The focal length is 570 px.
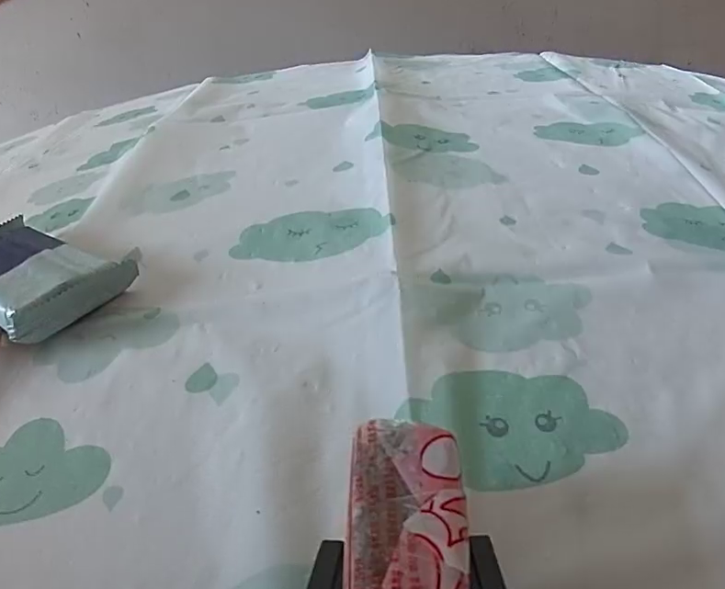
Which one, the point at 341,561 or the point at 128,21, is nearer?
the point at 341,561

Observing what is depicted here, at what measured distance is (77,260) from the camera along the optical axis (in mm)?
229

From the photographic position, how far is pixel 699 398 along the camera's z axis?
151 mm

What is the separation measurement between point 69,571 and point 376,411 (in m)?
0.100

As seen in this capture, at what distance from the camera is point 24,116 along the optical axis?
116.5 centimetres

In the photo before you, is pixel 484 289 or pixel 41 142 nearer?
pixel 484 289

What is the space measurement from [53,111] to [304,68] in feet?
3.154

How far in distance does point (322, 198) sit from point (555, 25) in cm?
104.4

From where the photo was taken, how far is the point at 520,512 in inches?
5.05

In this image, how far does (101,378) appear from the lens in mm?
188

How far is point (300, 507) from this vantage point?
137 millimetres

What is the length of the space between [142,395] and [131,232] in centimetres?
12.9

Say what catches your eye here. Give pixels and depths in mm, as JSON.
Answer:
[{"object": "desk", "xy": [689, 343], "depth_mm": 171}, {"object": "pink-wrapped snack", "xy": [409, 536], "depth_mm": 95}]

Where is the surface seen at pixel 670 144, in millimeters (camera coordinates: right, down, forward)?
(192, -105, 317)

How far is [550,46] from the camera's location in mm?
1094

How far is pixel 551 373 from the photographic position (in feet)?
0.545

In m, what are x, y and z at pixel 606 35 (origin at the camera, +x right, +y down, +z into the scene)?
(0.507, -0.593, 1.066)

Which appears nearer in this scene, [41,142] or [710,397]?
[710,397]
